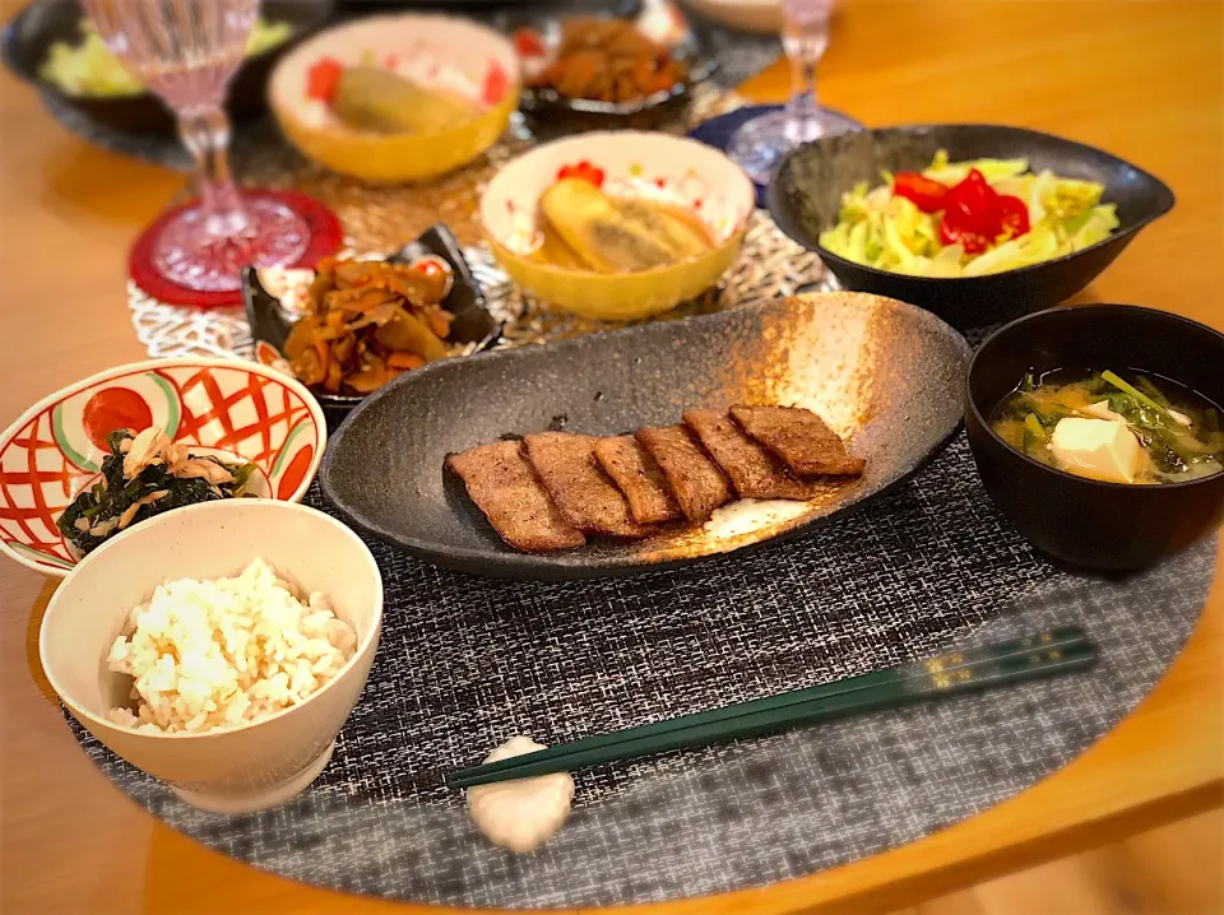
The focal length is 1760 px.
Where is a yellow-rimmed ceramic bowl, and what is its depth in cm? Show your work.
Position in the image: (622, 177)
Edge pixels: (485, 233), (752, 205)
Apparent size = √((752 - 485)² + (233 - 205)²) = 268 px
Physical size ≈ 12.5 cm
Distance from the camera = focal length · physical size / apparent size = 1760 · 12.5 / 268 = 82.1 cm
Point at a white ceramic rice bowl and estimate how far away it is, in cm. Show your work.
Position in the image: (214, 556)
Edge pixels: (56, 691), (380, 591)
Apparent size = √((380 - 56)² + (691 - 591)²) = 339 px
Physical size ≈ 11.6 cm
Distance from the camera = focal length · physical size / apparent size = 1760 · 11.6 / 339 = 60.2 cm
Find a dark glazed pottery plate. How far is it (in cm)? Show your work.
Position in the image: (653, 385)
Edge pixels: (321, 477), (964, 365)
Apparent size = √((964 - 321)² + (477 - 365)²) = 653 px
Physical size ≈ 26.4 cm
Distance from the camera = focal length · physical size / apparent size = 1760 · 26.4 / 653 = 71.2 cm
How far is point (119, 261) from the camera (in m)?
0.866
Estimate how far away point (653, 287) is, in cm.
75.8
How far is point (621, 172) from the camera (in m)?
0.852
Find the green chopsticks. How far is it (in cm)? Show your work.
Position in the image: (808, 702)
Edge pixels: (446, 779), (1089, 646)
Apparent size = √((1089 - 446)² + (779 - 646)²) = 657 px
Physical size ≈ 22.9 cm
Distance from the camera = focal length · physical size / apparent size = 1760 · 22.9 / 657 = 61.3 cm
